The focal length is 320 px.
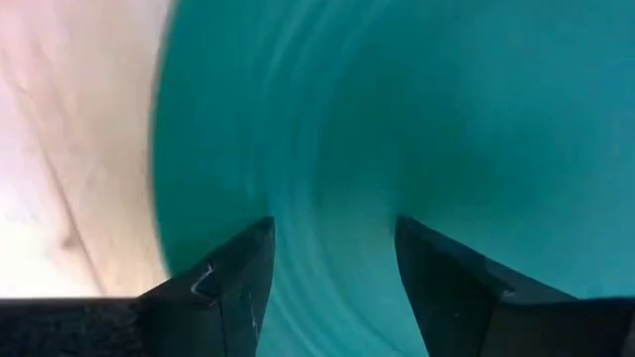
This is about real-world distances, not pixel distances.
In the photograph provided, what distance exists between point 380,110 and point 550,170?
2.46 inches

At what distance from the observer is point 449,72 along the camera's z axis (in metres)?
0.104

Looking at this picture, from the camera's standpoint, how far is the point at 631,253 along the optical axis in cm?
11.4

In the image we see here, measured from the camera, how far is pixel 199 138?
110mm

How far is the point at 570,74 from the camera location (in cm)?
10.4

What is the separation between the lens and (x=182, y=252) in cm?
12.0

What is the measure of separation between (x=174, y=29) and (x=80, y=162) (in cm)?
5.7

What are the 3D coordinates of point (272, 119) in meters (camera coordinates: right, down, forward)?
(-0.015, -0.019, 0.108)

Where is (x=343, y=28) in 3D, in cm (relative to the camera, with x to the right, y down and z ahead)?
(0.9, -4.7, 10.3)

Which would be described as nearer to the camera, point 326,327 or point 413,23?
point 413,23

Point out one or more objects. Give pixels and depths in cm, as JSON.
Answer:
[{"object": "green plate", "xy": [327, 238], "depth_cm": 11.5}]

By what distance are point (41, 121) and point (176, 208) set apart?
54mm

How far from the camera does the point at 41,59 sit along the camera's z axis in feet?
0.344

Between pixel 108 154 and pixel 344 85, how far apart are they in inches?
3.38

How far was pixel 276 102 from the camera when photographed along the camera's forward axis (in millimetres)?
107

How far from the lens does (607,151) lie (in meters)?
0.108
